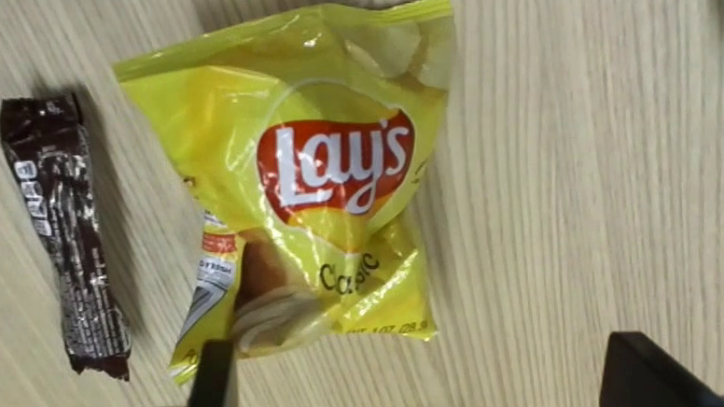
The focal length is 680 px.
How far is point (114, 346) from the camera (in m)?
0.330
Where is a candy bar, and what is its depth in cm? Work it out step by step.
Position in the image: (66, 237)
Opposite edges: (39, 95), (90, 370)
Size in the image = √((90 - 39)² + (370 - 95)²) = 280 px
True size ≈ 13.0 cm
Distance from the camera = focal length × true size / size in the image = 680 × 13.0 / 280 = 31.6 cm
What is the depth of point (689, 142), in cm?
29.3
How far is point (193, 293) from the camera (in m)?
0.340
